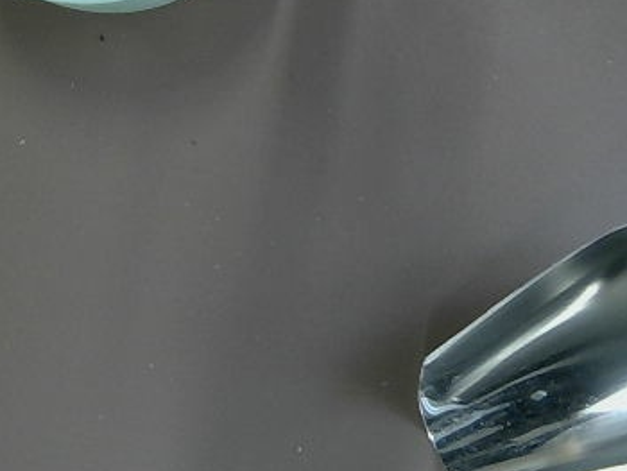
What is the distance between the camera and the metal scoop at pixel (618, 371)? About 29.9 cm
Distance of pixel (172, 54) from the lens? About 37.2 cm
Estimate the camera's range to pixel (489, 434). About 32.0 cm
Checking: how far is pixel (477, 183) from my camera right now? About 34.4 cm
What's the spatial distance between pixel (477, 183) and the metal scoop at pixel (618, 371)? About 9.5 cm
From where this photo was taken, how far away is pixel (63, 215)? About 37.4 cm
